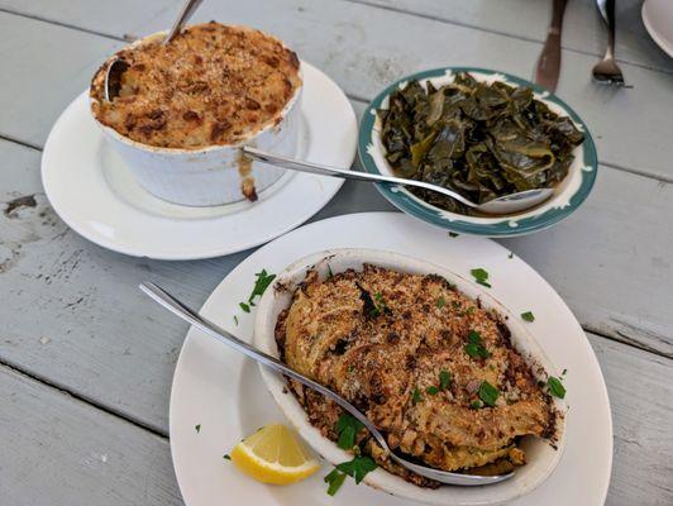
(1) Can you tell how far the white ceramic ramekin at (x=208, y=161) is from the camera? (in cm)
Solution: 44.0 cm
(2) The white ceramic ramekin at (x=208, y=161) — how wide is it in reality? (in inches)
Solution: 4.0 in
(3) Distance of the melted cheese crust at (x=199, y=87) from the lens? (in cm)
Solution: 46.1 cm
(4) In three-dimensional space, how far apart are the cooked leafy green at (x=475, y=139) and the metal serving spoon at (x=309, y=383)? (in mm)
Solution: 194 mm
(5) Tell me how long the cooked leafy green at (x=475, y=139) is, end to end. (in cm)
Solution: 11.7 cm
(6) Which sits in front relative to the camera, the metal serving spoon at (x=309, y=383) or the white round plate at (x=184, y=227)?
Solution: The metal serving spoon
